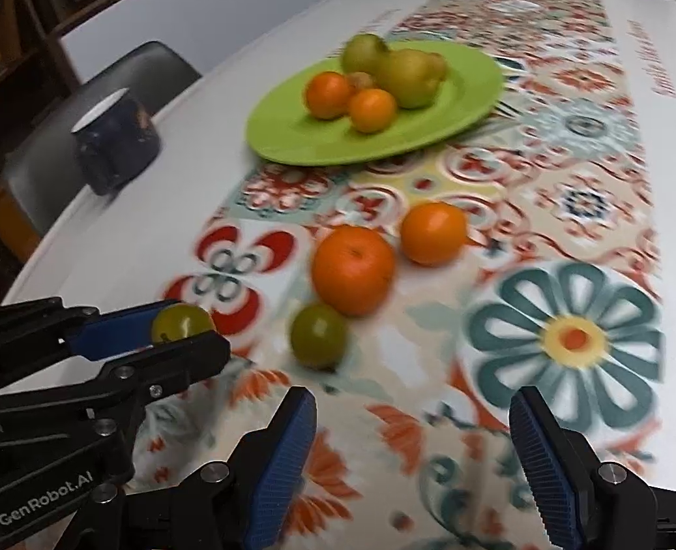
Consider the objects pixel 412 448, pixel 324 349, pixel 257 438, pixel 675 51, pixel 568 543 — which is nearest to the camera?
pixel 568 543

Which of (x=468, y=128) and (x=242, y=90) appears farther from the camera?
(x=242, y=90)

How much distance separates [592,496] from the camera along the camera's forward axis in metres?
0.061

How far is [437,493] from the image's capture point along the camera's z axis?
131mm

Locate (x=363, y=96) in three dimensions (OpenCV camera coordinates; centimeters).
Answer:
(1.4, -12.9, 27.1)

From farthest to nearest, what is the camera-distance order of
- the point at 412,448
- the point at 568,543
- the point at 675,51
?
1. the point at 675,51
2. the point at 412,448
3. the point at 568,543

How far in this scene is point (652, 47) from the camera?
1.005 feet

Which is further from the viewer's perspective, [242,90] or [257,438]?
[242,90]

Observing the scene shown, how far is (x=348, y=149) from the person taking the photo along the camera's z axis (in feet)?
0.861

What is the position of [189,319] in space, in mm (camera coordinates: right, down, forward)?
(-63, 18, 161)

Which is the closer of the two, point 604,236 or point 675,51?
point 604,236

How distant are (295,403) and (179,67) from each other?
26.05 inches

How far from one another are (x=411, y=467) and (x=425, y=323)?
0.066m

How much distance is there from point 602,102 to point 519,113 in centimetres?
7.7

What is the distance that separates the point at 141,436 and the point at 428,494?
0.499ft

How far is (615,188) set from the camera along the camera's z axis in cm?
19.4

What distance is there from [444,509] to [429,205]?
0.135 metres

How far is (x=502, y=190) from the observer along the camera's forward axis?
0.716 feet

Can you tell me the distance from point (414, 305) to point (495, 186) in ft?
0.308

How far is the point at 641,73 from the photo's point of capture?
0.272m

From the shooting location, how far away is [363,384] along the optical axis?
0.170m

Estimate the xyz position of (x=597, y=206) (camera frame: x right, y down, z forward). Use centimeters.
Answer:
(14.4, -4.0, 19.0)

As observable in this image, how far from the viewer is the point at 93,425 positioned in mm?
91
